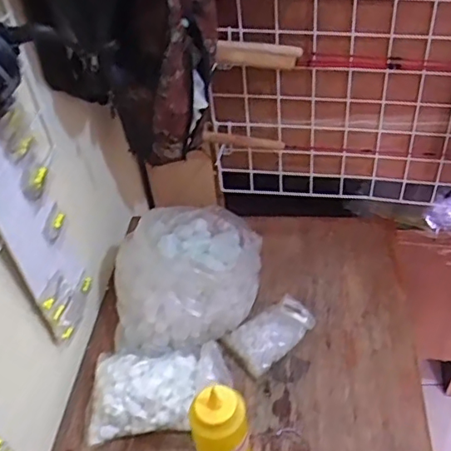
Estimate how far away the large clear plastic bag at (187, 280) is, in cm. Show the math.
Edges: (114, 280), (259, 280)
Real size ≈ 22.4 cm
Apparent size = 259 - 114 = 145 px
Focal length ≈ 540 px
Depth = focal length * real size / apparent size = 540 * 22.4 / 145 = 83.4 cm
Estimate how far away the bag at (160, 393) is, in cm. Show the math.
Edges: (91, 399), (233, 383)
Real size ≈ 19.4 cm
Apparent size = sqrt((233 - 91)^2 + (399 - 383)^2) = 143 px
Depth = focal length * real size / apparent size = 540 * 19.4 / 143 = 73.3 cm
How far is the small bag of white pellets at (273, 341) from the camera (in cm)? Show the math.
Edges: (238, 359), (302, 304)
Real size ≈ 12.7 cm
Apparent size = sqrt((302 - 238)^2 + (359 - 304)^2) = 84 px
Depth = focal length * real size / apparent size = 540 * 12.7 / 84 = 81.6 cm
